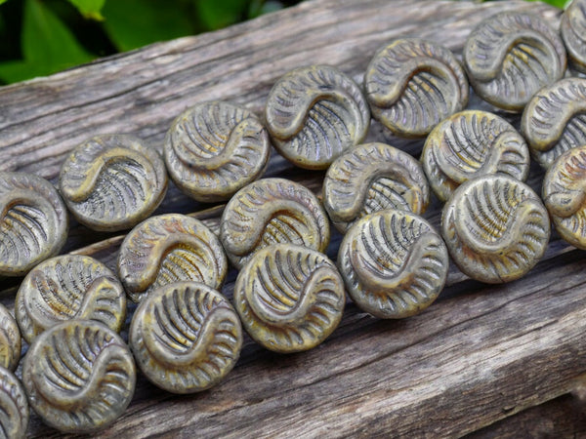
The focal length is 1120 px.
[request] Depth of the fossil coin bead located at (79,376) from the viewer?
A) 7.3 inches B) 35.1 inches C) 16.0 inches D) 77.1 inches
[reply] A)
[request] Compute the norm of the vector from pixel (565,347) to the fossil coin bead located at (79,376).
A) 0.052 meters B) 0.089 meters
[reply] B)
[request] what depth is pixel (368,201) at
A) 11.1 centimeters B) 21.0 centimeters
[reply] B)
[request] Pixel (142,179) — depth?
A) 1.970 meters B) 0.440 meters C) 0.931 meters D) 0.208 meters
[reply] D)
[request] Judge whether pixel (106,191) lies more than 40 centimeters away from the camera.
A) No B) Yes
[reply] A)
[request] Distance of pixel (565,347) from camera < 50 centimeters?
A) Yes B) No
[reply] A)
